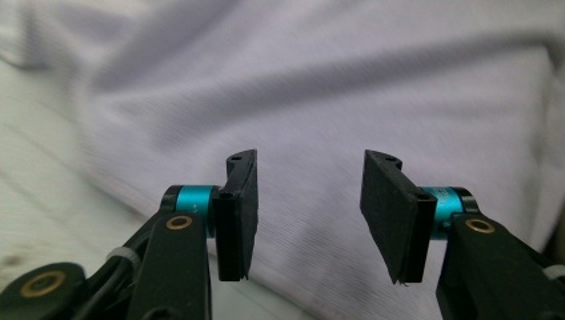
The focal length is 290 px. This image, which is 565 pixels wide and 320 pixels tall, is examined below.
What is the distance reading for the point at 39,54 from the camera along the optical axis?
0.620 ft

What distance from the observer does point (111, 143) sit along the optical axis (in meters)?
0.153

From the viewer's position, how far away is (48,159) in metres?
0.147

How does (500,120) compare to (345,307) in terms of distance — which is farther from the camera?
(500,120)

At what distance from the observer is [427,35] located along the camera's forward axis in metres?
0.203

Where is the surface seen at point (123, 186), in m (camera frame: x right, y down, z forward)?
(-0.077, 0.013, 0.140)

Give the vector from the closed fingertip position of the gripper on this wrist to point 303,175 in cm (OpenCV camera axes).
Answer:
(0.1, 0.0, 3.0)

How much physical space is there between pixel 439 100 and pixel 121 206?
0.594 ft

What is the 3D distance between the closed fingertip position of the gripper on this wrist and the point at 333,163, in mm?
38

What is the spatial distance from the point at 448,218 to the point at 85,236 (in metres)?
0.141

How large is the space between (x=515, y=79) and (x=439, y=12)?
0.076m

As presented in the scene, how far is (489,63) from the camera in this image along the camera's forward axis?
0.624 feet

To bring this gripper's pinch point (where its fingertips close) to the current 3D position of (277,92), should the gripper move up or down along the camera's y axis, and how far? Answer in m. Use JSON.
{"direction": "up", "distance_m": 0.048}

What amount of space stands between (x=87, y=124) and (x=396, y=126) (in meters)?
0.171

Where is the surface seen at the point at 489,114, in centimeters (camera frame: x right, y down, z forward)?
(12.0, -2.7, 16.7)

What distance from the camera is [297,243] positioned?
12.6cm

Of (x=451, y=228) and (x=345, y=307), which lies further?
(x=345, y=307)

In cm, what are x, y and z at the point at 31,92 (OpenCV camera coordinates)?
(-15.0, -4.0, 17.1)

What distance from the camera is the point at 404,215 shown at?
73 mm

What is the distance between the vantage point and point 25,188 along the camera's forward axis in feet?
0.454

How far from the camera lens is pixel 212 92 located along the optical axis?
0.565ft

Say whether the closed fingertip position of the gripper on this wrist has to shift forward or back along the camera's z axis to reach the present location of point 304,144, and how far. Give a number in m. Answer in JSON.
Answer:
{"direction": "forward", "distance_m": 0.040}

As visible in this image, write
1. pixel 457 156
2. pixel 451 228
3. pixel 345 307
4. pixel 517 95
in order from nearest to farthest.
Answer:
pixel 451 228 < pixel 345 307 < pixel 457 156 < pixel 517 95

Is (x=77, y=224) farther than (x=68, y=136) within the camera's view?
No

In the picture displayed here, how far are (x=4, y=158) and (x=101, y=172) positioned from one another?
5.3cm

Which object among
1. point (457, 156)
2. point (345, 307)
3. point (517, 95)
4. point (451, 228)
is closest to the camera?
point (451, 228)
